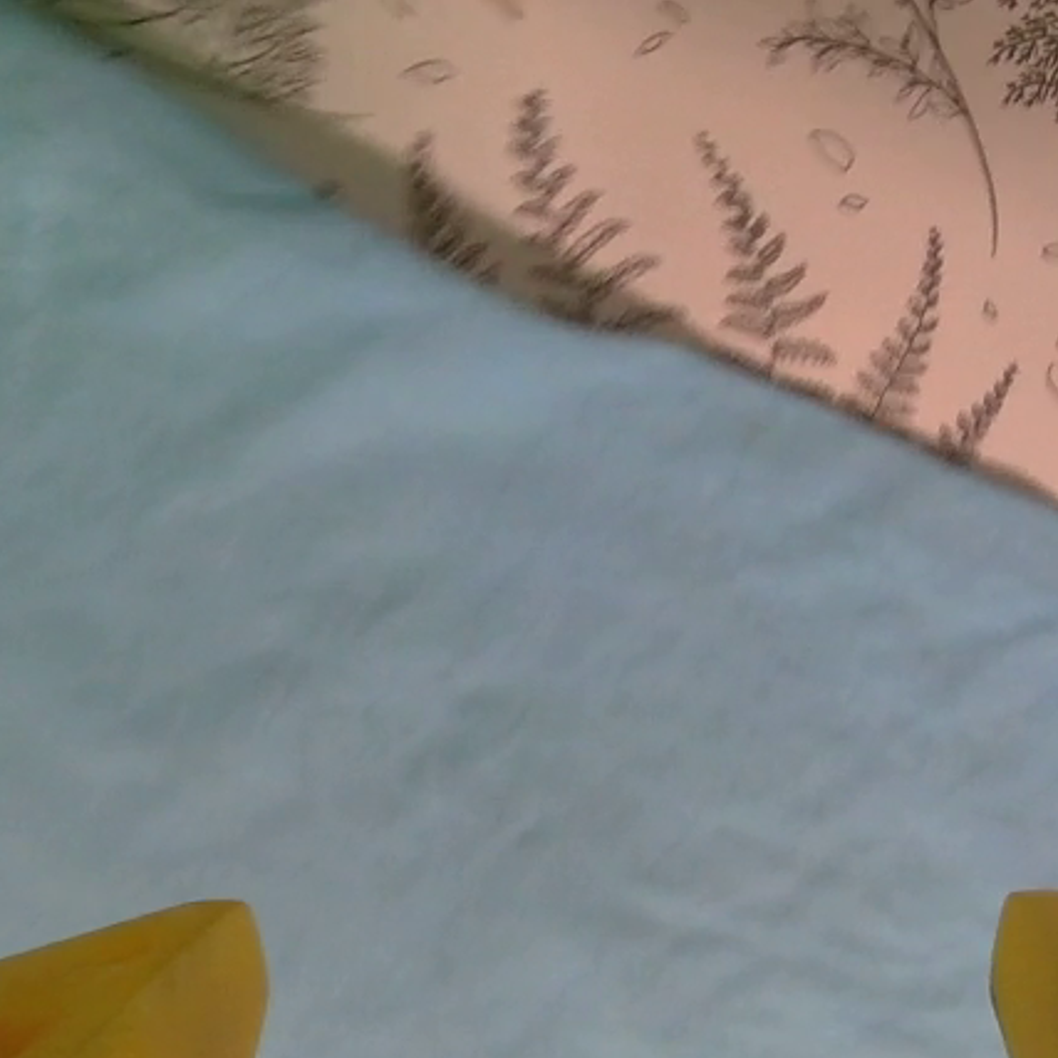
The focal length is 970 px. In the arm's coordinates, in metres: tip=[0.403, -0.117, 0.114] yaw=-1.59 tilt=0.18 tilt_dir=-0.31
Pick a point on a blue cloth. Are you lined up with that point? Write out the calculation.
Blue cloth: at (628, 722)
Where the gripper would land: (597, 624)
Offset right in the image ≈ 0.005 m
Offset up in the image ≈ -0.021 m
Image right, in the arm's axes = (cos(yaw), sin(yaw)) = (cos(-1.59), sin(-1.59)) = (-0.019, -1.000)
Image up, in the arm's axes = (-sin(yaw), cos(yaw)) = (1.000, -0.019)
Move = offset right × image right + offset up × image up = 0.005 × (-0.019, -1.000) + (-0.021) × (1.000, -0.019) = (-0.021, -0.005) m
New position = tip + move = (0.403, -0.117) + (-0.021, -0.005) = (0.382, -0.122) m
Length of the move = √((-0.021)² + (-0.005)²) = 0.022 m
Lined up (within 0.02 m)? 0.022 ≥ 0.02, so no
